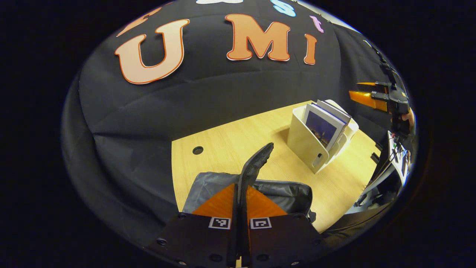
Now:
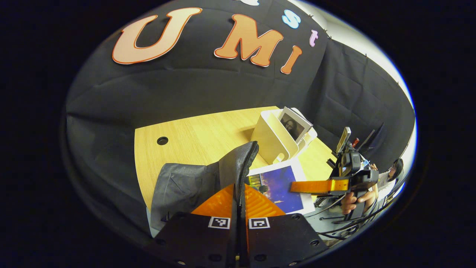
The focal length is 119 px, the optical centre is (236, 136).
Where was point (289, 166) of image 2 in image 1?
moved
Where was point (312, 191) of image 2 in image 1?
moved
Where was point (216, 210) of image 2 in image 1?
on the gripper
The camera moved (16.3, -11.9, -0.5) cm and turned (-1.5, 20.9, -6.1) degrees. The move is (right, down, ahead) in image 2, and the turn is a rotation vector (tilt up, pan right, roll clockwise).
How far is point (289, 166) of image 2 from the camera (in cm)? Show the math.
Match in image 1: it moved, so can't triangulate
Estimated depth ≈ 25.1 cm
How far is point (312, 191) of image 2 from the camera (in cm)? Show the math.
Match in image 1: it moved, so can't triangulate
Estimated depth ≈ 16.6 cm
